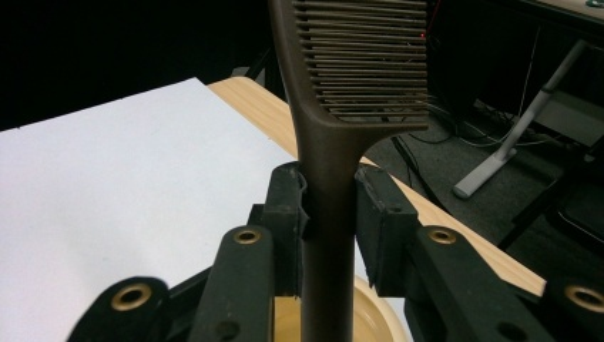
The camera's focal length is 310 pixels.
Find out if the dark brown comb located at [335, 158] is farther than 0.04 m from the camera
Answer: Yes
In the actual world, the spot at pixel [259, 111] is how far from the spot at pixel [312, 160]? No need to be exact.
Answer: 0.41 m
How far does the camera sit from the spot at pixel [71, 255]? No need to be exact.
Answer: 0.28 m
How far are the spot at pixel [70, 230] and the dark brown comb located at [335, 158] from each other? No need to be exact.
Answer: 0.31 m
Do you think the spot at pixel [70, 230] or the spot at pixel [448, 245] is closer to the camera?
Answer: The spot at pixel [448, 245]
